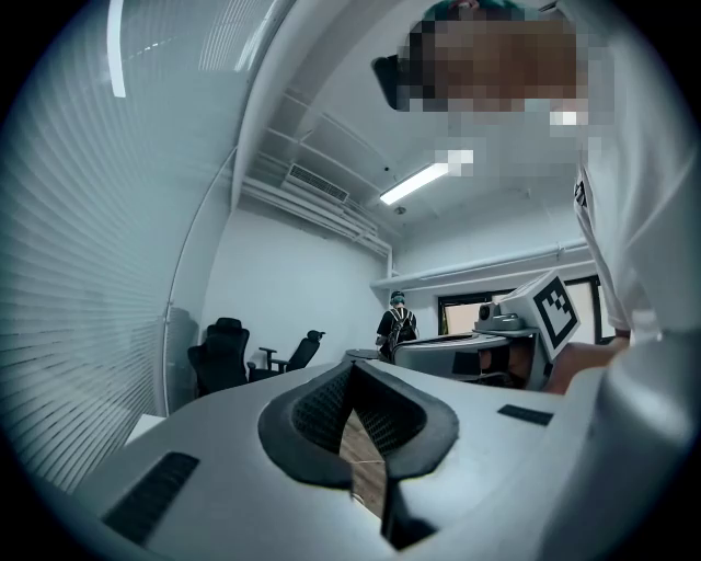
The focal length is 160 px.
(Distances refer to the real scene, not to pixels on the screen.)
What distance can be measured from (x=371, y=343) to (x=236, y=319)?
247.2 cm

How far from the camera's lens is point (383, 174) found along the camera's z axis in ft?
7.528

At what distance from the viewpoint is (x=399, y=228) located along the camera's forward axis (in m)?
3.385

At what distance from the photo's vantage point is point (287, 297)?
235.7cm

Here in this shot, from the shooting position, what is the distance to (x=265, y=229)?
2287 mm

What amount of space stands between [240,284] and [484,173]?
3.821m

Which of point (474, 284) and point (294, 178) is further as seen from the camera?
point (474, 284)

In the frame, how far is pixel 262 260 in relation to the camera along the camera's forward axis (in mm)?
2202

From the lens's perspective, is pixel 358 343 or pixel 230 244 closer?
pixel 230 244

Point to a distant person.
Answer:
[397, 325]

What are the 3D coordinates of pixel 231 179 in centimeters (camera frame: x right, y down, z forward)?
(-114.4, -97.5, 124.8)

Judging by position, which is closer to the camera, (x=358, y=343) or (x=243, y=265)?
(x=243, y=265)

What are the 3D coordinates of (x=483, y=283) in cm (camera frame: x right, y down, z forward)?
(222.3, 6.0, 230.7)

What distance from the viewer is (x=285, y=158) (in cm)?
203.3

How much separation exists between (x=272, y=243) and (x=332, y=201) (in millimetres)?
1106

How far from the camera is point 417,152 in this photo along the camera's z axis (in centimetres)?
183.1

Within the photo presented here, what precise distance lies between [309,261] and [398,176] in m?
1.975

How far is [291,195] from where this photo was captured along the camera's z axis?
205.3cm
